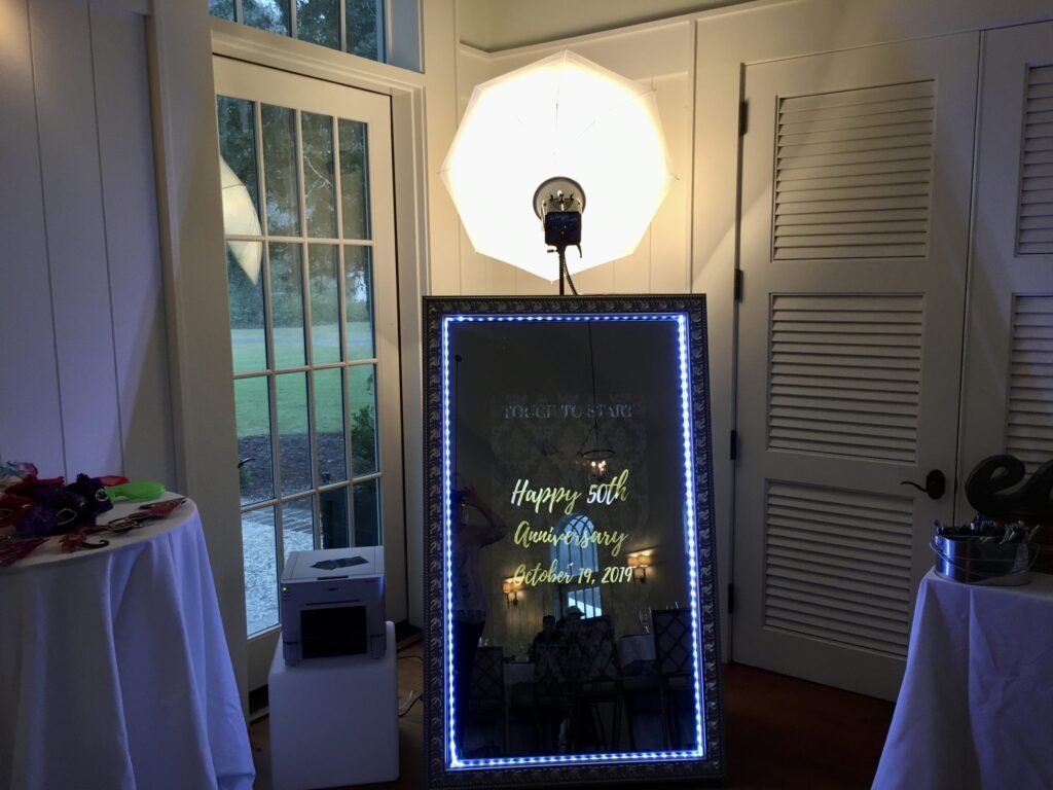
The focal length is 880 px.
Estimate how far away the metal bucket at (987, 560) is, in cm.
260.2
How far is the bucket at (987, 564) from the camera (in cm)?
260.2
